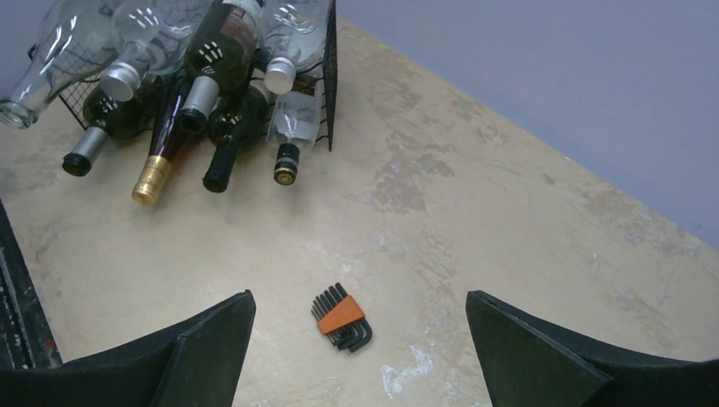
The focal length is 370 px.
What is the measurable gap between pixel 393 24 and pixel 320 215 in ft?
1.598

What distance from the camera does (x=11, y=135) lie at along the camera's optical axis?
567 mm

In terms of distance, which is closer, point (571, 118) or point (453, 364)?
point (453, 364)

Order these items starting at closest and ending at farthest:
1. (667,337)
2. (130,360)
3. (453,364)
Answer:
1. (130,360)
2. (453,364)
3. (667,337)

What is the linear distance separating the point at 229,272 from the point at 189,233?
84 millimetres

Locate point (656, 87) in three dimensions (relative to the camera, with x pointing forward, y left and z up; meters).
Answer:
(0.476, -0.380, 0.157)

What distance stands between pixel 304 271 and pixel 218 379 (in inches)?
13.57

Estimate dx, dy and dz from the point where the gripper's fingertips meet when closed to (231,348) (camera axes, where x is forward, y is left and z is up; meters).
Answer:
(-0.028, 0.041, -0.010)

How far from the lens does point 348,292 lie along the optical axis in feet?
1.429

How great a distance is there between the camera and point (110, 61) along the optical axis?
480 millimetres

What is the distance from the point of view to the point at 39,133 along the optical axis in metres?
0.572

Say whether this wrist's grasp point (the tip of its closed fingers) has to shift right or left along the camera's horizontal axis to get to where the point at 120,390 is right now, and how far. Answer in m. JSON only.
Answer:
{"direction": "left", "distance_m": 0.041}

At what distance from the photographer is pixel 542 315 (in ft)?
1.415

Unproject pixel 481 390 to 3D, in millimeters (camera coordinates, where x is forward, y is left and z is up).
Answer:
(377, -119, -188)

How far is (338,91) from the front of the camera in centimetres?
68.1

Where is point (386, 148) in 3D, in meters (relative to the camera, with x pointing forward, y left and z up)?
(0.591, -0.032, 0.095)

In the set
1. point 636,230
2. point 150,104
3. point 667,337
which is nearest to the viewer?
point 667,337

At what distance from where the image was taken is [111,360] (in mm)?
72

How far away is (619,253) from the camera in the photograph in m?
0.489

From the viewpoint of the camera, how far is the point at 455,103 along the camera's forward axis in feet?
2.211

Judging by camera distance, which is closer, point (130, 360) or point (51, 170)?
point (130, 360)

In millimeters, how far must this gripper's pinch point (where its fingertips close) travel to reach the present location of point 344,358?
274

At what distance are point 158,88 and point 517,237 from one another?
0.578 metres

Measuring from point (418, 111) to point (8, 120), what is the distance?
1.791ft

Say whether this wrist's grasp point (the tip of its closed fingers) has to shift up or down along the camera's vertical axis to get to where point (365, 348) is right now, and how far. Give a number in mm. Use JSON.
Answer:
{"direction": "down", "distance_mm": 116}

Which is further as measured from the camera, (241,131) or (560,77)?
(560,77)

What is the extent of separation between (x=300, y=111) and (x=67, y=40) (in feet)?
0.943
